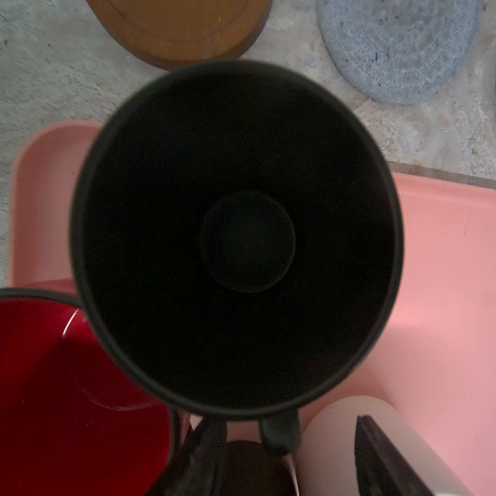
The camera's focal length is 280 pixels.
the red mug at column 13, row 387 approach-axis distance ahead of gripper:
0.028m
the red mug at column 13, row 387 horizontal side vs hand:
left
